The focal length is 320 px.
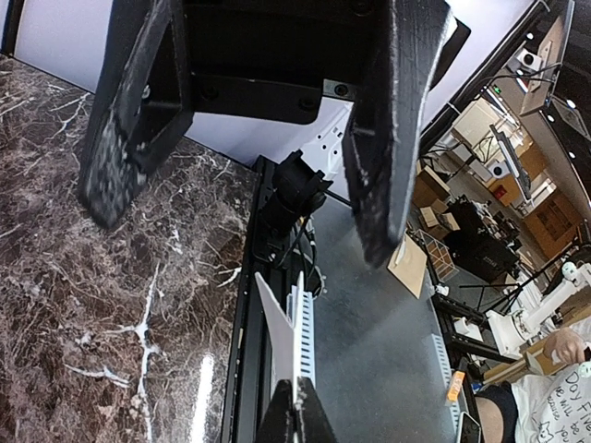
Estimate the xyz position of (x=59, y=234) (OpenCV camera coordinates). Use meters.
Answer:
(-0.288, 0.015, 0.329)

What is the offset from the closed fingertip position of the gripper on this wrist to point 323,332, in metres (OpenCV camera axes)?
(0.053, 0.115, 0.375)

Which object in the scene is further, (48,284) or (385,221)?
(48,284)

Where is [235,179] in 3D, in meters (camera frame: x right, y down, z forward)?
(-0.102, -0.085, 0.615)

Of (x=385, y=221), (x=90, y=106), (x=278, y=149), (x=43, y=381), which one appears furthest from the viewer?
(x=278, y=149)

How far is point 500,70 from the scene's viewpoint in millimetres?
531

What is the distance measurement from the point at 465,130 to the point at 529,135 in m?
1.323

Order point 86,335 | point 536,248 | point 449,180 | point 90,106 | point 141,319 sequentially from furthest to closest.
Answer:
point 536,248, point 449,180, point 90,106, point 141,319, point 86,335

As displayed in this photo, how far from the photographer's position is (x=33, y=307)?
257 mm

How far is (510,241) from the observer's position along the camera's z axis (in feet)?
10.108

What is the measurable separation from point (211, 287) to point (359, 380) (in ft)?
0.875

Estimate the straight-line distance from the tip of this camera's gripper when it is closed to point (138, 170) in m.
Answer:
0.082

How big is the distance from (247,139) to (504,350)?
0.900 m

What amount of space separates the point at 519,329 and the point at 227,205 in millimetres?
871

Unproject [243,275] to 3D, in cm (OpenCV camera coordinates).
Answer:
(-6.6, 7.8, 46.6)

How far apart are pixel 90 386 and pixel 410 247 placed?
31.44 inches

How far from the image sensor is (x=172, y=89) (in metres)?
0.101

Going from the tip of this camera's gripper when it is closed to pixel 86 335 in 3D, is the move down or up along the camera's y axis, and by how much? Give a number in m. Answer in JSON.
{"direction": "down", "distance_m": 0.067}

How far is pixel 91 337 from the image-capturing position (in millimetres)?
280

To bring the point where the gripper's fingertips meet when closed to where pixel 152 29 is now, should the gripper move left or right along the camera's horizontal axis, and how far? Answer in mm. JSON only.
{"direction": "left", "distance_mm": 38}

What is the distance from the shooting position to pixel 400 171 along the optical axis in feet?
0.202

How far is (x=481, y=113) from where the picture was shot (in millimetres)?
4353

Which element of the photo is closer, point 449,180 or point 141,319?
point 141,319

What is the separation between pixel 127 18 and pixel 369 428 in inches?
19.76

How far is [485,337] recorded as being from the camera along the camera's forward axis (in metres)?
0.741

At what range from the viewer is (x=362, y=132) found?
10.0 centimetres

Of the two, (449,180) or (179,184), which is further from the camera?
(449,180)
